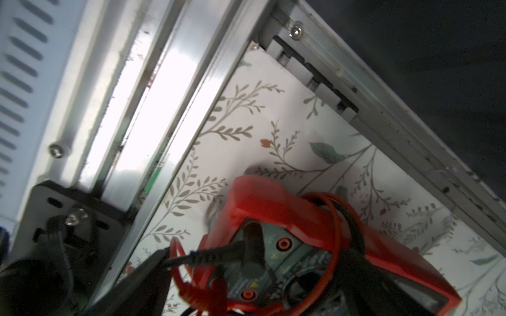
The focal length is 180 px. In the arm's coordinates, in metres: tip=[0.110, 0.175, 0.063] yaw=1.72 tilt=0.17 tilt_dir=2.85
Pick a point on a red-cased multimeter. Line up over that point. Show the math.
Red-cased multimeter: at (296, 223)
Going straight down, the gripper lands at: (247, 201)
Error right in the picture ≈ 0.023 m
Error up in the picture ≈ 0.019 m (measured in the arm's xy plane; from this camera angle, the point appears below the landing spot)
Picture right, in the arm's axes = (cos(yaw), sin(yaw)) = (cos(1.72), sin(1.72)) = (-0.149, 0.989)
Picture up, in the arm's axes = (-sin(yaw), cos(yaw)) = (-0.989, -0.149)
Move = error right × picture right + error up × picture up = 0.023 × (-0.149, 0.989) + 0.019 × (-0.989, -0.149) = (-0.022, 0.020) m
New position = tip + move = (0.110, 0.175) + (-0.022, 0.020) = (0.088, 0.195) m
Length of the move = √((-0.022)² + 0.020²) = 0.030 m
Lined up before moving (within 0.02 m)? 0.030 ≥ 0.02, so no
